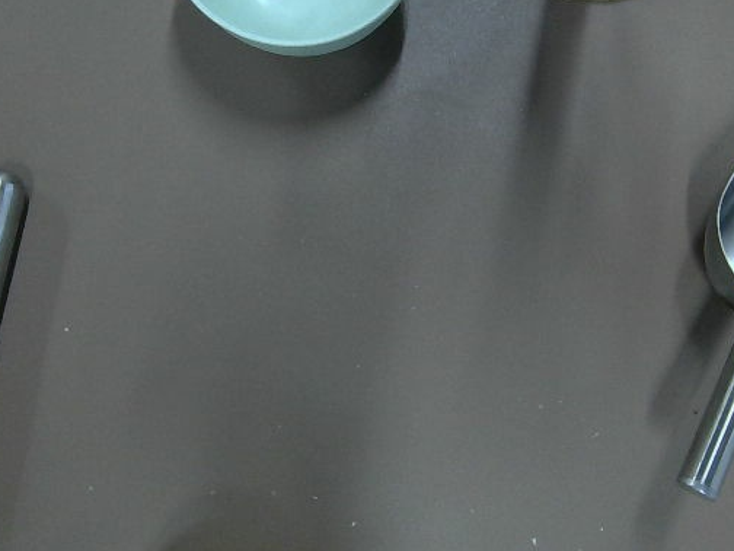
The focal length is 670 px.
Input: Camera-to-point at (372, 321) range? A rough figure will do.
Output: about 376 mm
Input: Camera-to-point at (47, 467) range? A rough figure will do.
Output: about 374 mm
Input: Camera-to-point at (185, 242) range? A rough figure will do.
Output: about 383 mm
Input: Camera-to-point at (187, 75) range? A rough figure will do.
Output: about 391 mm
